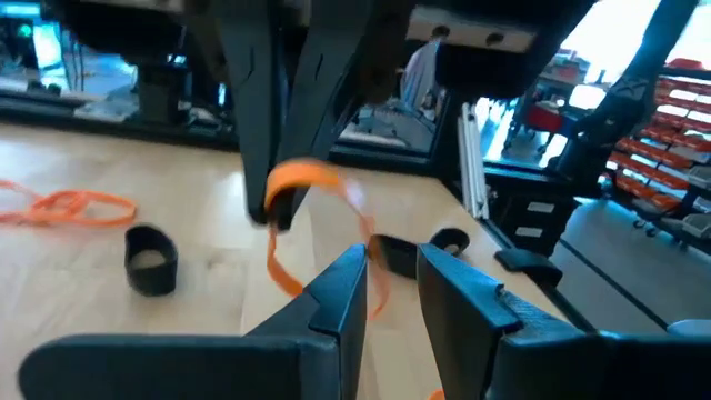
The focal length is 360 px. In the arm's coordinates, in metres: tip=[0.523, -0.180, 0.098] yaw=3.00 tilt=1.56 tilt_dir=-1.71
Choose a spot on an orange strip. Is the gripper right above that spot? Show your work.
Orange strip: at (304, 172)
Where the gripper would land: below the picture
Gap right in the picture: about -0.029 m
Gap up in the picture: about -0.006 m (as if seen from straight overhead; perspective puts the point's pixel above the landing spot)
Picture right, in the arm's axes = (cos(yaw), sin(yaw)) = (cos(3.00), sin(3.00)) = (-0.990, 0.141)
Picture up, in the arm's axes = (-sin(yaw), cos(yaw)) = (-0.141, -0.990)
Move = gap right * picture right + gap up * picture up = -0.029 * (-0.990, 0.141) + (-0.006) * (-0.141, -0.990) = (0.030, 0.002) m
Target = tip + move = (0.523, -0.180) + (0.030, 0.002) = (0.553, -0.178) m
Length of the move = sqrt(0.030^2 + 0.002^2) = 0.030 m
Lined up (within 0.02 m)? 0.030 >= 0.02, so no
